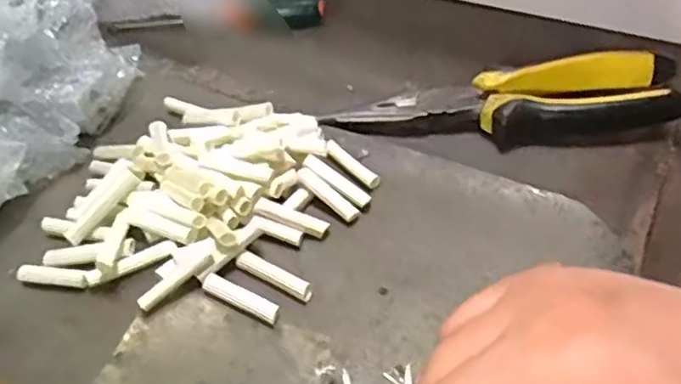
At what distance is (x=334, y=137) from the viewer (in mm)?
359

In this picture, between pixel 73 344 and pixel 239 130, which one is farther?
pixel 239 130

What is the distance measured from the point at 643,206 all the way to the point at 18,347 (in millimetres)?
293

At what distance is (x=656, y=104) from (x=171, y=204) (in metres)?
0.24

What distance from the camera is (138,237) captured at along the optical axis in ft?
1.04

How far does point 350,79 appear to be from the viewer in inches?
15.70

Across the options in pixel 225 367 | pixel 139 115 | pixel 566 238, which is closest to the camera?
pixel 225 367

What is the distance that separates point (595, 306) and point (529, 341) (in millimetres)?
22

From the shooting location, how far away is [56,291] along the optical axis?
31.0cm

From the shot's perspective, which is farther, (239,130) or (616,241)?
(239,130)

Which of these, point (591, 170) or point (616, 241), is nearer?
point (616, 241)

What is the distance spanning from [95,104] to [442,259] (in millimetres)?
213

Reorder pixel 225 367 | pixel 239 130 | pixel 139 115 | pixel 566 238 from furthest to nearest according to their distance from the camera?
pixel 139 115
pixel 239 130
pixel 566 238
pixel 225 367

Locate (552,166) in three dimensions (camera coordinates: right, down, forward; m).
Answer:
(0.107, -0.013, 0.333)

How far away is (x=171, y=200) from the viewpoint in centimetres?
31.5

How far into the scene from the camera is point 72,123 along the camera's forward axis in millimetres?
360

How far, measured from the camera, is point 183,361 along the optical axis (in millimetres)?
274

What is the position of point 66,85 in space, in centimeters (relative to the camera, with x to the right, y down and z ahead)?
(-15.0, -5.8, 36.1)

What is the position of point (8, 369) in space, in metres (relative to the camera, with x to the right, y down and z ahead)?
(-0.144, 0.076, 0.285)

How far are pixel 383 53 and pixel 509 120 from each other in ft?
0.36

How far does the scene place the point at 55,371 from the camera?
28.2cm

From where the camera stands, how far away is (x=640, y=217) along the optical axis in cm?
30.8

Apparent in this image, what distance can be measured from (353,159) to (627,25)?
0.636 ft
